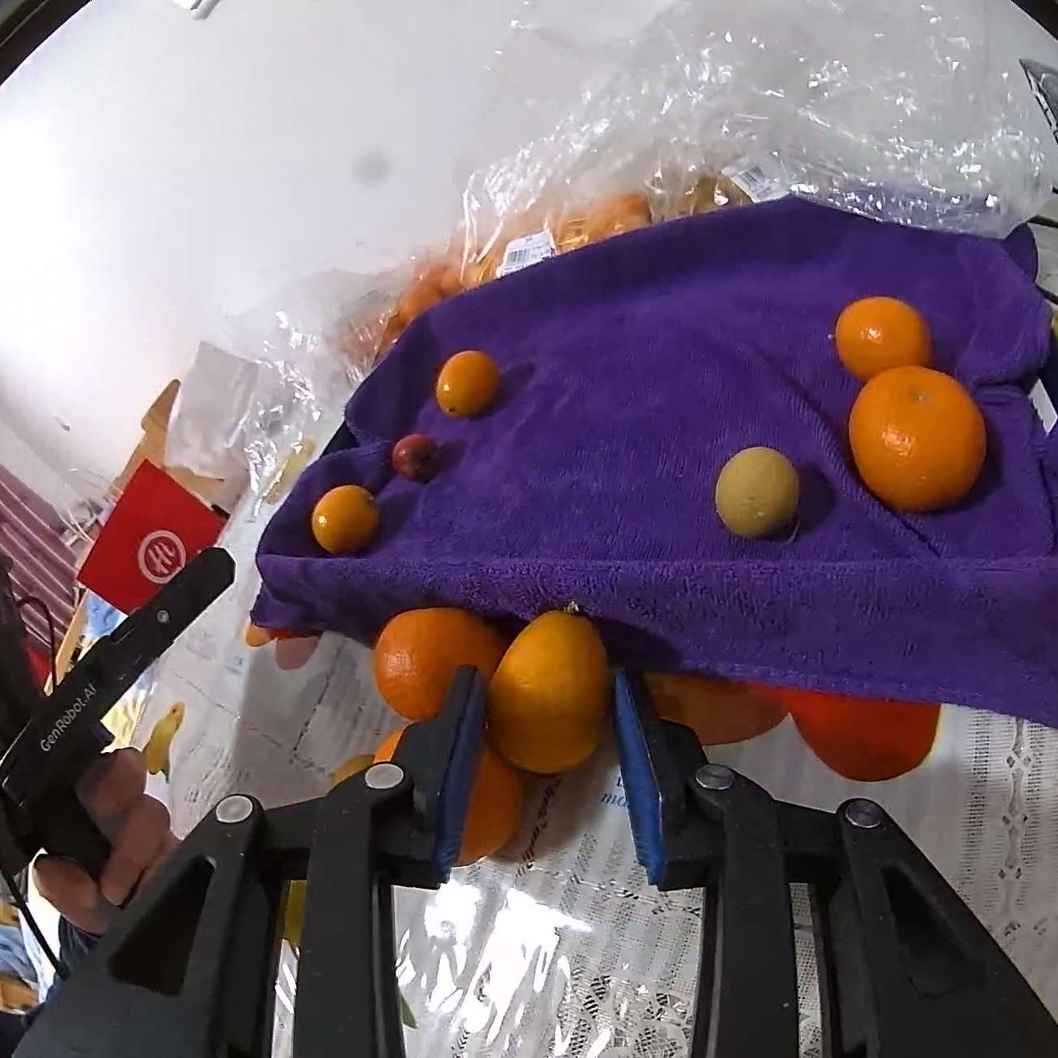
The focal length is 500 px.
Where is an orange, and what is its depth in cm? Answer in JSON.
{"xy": [431, 661], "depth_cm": 12.9}
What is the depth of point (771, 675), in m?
0.11
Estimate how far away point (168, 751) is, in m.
0.25
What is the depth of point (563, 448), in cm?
19.9
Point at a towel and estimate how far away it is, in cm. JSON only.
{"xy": [701, 365], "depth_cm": 18.5}
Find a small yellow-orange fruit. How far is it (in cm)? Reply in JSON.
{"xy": [548, 690], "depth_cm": 11.0}
